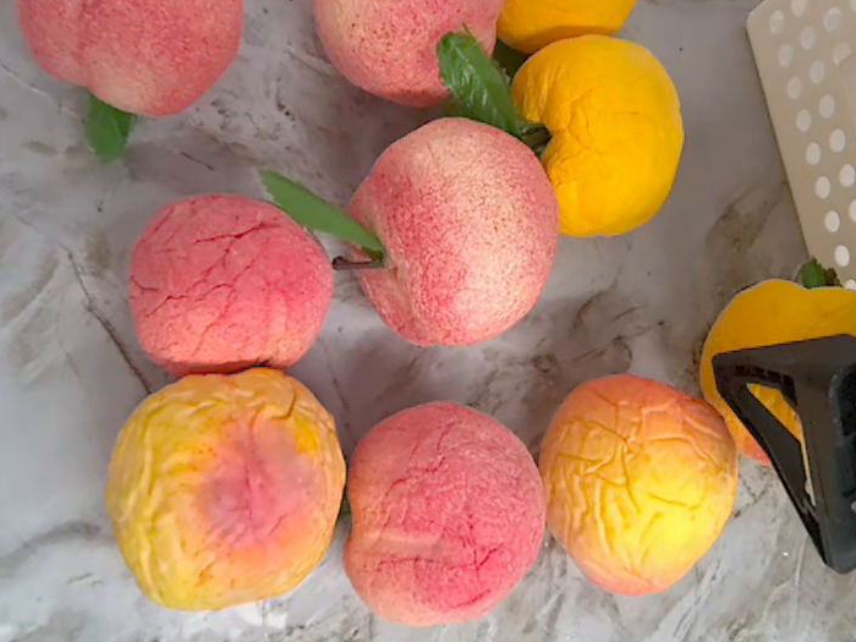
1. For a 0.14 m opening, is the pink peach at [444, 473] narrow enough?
yes
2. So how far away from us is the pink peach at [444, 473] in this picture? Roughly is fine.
~0.25 m
